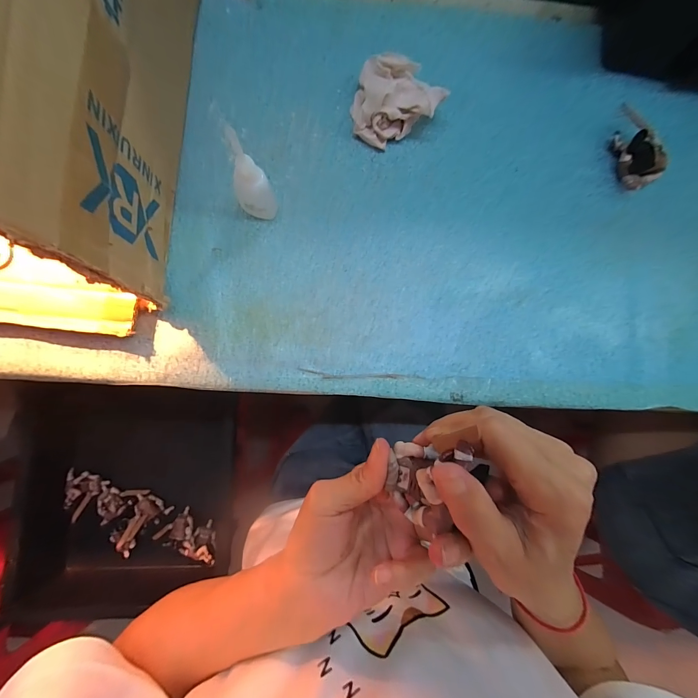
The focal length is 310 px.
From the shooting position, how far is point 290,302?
293mm

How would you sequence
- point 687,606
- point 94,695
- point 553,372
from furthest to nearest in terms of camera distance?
point 687,606, point 553,372, point 94,695

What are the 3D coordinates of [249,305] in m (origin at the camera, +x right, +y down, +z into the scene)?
(-0.093, -0.040, 0.290)

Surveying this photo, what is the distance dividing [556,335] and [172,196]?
1.274 feet

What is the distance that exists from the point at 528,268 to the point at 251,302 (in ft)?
0.902

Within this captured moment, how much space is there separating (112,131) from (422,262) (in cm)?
25.3

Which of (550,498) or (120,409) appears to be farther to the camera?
(120,409)

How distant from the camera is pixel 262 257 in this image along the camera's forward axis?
0.963 feet

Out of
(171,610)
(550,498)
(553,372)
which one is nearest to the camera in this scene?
(550,498)

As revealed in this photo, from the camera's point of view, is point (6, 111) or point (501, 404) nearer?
point (6, 111)

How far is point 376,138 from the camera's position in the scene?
301 mm

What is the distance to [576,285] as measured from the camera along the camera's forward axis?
310 millimetres

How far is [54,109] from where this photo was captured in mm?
157

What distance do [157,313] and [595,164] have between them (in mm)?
463

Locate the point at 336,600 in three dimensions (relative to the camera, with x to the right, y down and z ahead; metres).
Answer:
(-0.007, 0.137, 0.170)

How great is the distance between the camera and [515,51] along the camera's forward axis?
32.8 centimetres

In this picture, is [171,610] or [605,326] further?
[605,326]

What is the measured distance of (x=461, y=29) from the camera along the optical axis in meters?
0.325

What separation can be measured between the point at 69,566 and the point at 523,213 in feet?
2.838

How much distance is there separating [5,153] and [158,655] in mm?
326

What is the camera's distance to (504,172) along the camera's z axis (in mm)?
319

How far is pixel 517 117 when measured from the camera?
325 mm

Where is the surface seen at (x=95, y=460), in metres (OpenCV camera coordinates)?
(-0.447, 0.197, 0.548)
